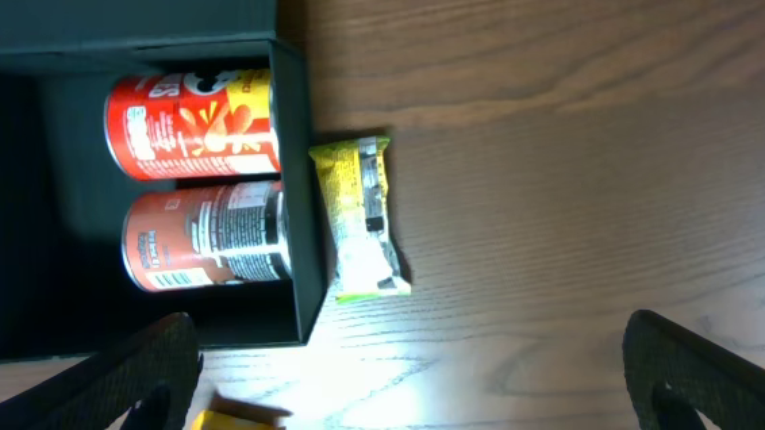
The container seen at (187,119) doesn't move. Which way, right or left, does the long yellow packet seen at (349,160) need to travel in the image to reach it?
left
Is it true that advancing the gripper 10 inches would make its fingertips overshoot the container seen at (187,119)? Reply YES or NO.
YES
